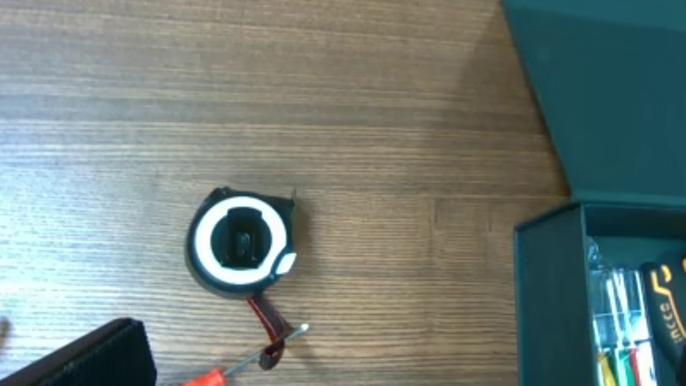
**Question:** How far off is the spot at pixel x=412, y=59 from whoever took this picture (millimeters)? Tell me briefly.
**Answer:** I'd say 372 mm.

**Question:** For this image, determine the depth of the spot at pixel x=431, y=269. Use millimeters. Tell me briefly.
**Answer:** The camera is 341 mm from the spot at pixel x=431, y=269.

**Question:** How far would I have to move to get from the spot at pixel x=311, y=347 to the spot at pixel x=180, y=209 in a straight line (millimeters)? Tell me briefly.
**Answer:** I get 108 mm.

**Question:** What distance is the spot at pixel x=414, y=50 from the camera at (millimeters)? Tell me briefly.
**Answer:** About 374 mm from the camera.

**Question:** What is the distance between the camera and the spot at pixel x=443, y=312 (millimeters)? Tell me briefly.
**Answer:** 336 mm, roughly.

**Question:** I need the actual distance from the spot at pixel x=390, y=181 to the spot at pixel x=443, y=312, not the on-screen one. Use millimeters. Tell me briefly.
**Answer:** They're about 86 mm apart.

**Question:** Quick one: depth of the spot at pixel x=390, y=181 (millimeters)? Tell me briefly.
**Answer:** I'd say 351 mm.

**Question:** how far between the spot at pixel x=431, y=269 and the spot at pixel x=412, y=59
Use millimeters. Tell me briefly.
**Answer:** ~141 mm

